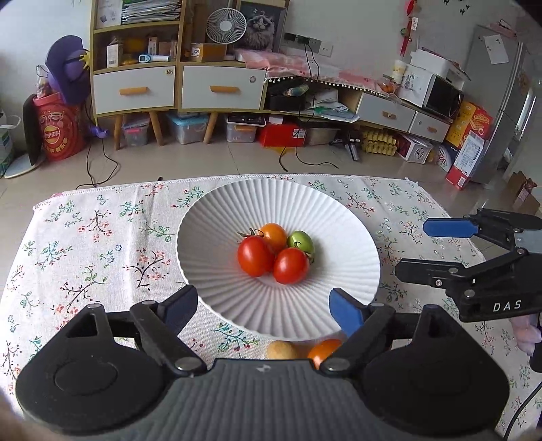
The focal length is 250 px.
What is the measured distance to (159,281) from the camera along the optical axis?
0.237m

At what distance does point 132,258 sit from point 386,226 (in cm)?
36.2

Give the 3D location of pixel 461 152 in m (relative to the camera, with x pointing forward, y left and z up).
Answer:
(1.360, -1.452, 0.584)

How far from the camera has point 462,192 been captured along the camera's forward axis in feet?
4.771

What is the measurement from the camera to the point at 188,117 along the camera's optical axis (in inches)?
41.39

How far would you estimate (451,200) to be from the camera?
4.287 ft

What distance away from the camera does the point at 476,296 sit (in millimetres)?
101

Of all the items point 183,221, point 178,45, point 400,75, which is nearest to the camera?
point 183,221

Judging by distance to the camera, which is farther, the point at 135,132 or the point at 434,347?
the point at 135,132

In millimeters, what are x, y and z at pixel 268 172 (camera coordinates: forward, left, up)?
(1052, -21, 251)

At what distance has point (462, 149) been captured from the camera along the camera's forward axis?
1.343m

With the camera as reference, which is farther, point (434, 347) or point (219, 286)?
point (219, 286)

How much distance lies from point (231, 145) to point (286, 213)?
96.2 cm

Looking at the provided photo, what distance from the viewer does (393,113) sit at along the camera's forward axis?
1.231 metres

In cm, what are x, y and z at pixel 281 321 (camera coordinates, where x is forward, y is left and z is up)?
(19.7, -1.5, -7.2)

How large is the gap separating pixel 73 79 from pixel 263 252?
1.147 metres

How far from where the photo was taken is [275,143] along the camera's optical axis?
1210 millimetres

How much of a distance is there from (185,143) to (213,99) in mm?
260

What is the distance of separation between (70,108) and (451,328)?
4.376 ft

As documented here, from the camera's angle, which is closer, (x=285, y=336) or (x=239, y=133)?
(x=285, y=336)

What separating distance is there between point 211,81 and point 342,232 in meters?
0.931

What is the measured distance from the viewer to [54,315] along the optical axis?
17.9cm

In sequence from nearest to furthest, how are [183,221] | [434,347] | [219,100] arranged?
[434,347] < [183,221] < [219,100]
